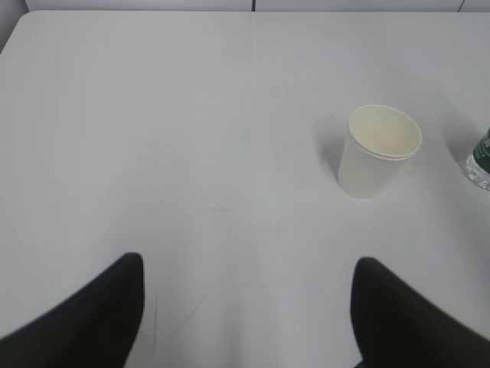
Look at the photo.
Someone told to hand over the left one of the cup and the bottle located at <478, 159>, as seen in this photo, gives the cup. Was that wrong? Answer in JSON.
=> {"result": "no"}
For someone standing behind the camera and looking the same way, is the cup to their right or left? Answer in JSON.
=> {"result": "right"}
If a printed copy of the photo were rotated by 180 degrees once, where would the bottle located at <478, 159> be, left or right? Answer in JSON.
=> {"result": "left"}
